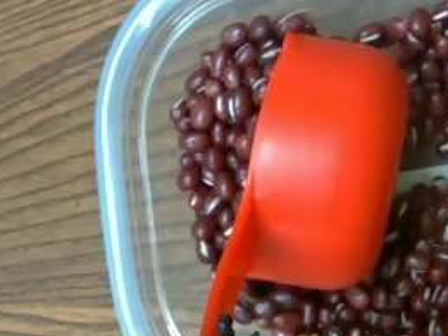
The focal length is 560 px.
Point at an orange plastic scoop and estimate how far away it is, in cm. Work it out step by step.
Location: (304, 243)
Opposite edges: (246, 188), (385, 227)
Apparent size = √((385 − 246)² + (227 − 188)²) = 144 px
Actual size ≈ 3.3 cm
Distance from the camera = focal length × actual size ÷ apparent size = 560 × 3.3 ÷ 144 = 12.8 cm
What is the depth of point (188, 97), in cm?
15.5
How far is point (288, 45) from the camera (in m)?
0.126
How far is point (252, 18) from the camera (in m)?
0.143
